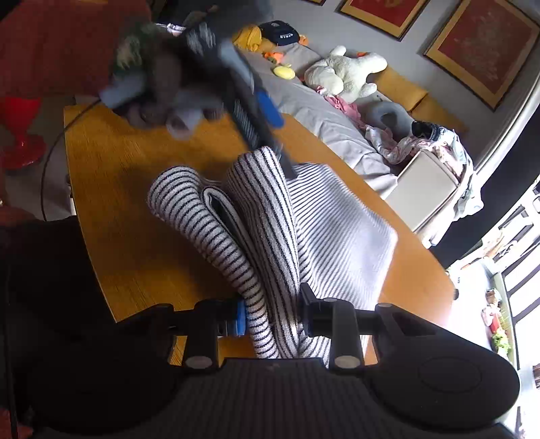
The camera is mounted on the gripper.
Where in the image can you see the table? x=128, y=220
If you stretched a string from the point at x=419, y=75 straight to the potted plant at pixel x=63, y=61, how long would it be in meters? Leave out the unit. Not in frame
